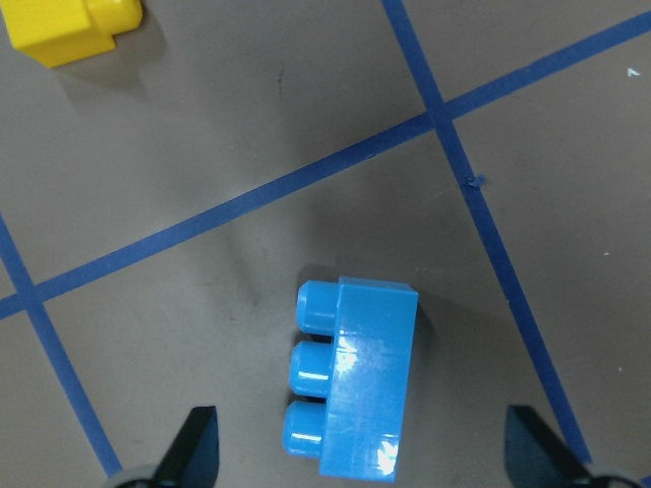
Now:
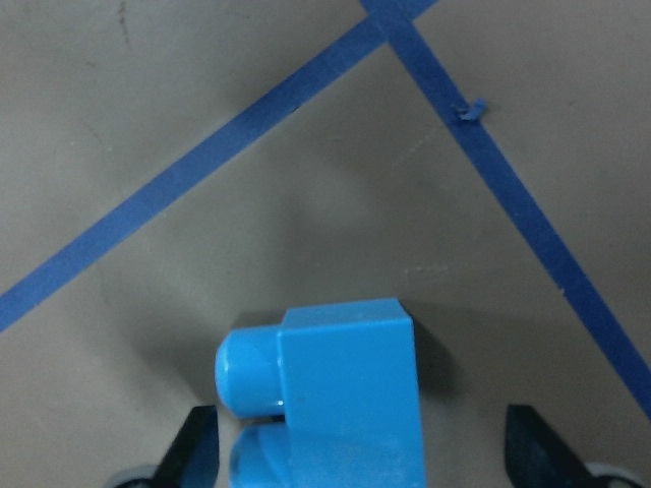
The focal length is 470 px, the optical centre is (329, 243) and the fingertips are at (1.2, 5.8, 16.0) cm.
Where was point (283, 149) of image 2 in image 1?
[358, 179]
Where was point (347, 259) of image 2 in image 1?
[382, 255]
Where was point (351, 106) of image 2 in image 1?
[405, 162]
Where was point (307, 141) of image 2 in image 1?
[373, 178]
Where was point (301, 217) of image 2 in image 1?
[359, 222]
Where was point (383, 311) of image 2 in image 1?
[401, 287]
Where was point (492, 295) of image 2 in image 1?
[466, 297]
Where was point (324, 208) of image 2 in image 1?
[375, 220]
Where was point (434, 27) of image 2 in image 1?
[464, 127]
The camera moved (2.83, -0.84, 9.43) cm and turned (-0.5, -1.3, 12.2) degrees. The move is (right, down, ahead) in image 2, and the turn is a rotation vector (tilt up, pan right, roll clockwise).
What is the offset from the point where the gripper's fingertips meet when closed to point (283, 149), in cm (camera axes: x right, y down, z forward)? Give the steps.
Same point in image 1: (358, 179)
Lens distortion: small
Without the rotation = (358, 179) rotated by (0.5, 1.3, -12.2) degrees = (354, 169)
Shift in x = 354 − 283 = 71 px
Pixels from centre = 354 − 329 = 25 px
Depth = (focal length × move right − pixels from centre × move ahead) ÷ shift = (470 × 2.83 − 25 × 9.43) ÷ 71 = (1330.1 − 235.75) ÷ 71 = 1094.35 ÷ 71 = 15.4 cm
Right of the camera = (x − centre x) × depth ÷ focal length = (283 − 329) × 15.4 ÷ 470 = -1.5 cm
Down from the camera = (y − centre y) × depth ÷ focal length = (149 − 243) × 15.4 ÷ 470 = -3.1 cm
From the fingertips = (right, down, depth) − fingertips = (-1.5, -3.1, 15.4) − (1.2, 5.8, 16.0) = (-2.7, -8.9, -0.6) cm
Between the fingers? no
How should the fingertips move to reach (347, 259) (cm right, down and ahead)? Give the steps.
Same point in image 1: (382, 255)
Lens distortion: small
Without the rotation = (382, 255) rotated by (0.5, 1.3, -12.2) degrees = (394, 238)
Shift in x = 394 − 347 = 47 px
Pixels from centre = 394 − 329 = 65 px
Depth = (focal length × move right − pixels from centre × move ahead) ÷ shift = (470 × 2.83 − 65 × 9.43) ÷ 47 = (1330.1 − 612.95) ÷ 47 = 717.15 ÷ 47 = 15.3 cm
Right of the camera = (x − centre x) × depth ÷ focal length = (347 − 329) × 15.3 ÷ 470 = 0.6 cm
Down from the camera = (y − centre y) × depth ÷ focal length = (259 − 243) × 15.3 ÷ 470 = 0.5 cm
From the fingertips = (right, down, depth) − fingertips = (0.6, 0.5, 15.3) − (1.2, 5.8, 16.0) = (-0.6, -5.3, -0.7) cm
Between the fingers? no
